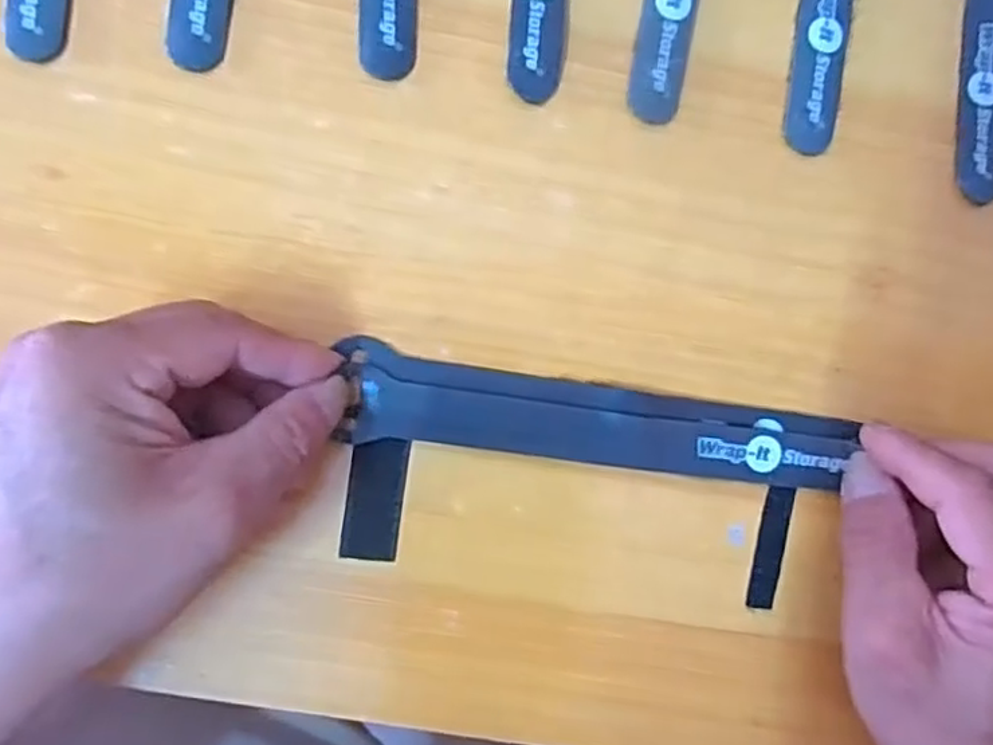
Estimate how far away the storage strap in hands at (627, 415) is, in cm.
28.3
